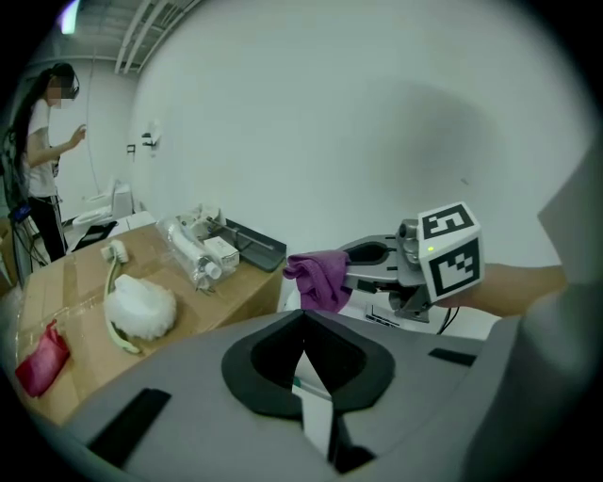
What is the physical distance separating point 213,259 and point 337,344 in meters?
0.38

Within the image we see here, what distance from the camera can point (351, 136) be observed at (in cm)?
29.1

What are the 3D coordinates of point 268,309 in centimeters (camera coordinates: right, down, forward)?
(-12.5, 25.4, 48.8)

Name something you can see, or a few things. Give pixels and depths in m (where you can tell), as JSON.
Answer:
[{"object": "person", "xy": [42, 141]}, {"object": "tray", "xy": [247, 242]}, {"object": "white wall", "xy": [377, 122], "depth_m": 0.256}]

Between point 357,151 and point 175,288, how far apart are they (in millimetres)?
563

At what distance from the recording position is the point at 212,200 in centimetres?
55.6

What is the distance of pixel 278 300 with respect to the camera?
1.873ft

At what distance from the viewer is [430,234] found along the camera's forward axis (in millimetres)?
115

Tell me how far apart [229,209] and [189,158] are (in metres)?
0.40

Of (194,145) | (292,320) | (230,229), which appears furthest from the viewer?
(194,145)

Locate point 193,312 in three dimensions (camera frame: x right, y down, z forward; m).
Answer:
(-0.232, 0.154, 0.243)

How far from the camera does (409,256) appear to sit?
0.447 ft

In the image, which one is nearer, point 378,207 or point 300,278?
point 300,278

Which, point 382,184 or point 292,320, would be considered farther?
point 382,184

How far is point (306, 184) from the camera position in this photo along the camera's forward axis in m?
0.38

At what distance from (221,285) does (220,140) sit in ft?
1.75

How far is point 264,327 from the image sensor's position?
0.248 ft

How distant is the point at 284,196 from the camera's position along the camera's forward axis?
0.42 meters
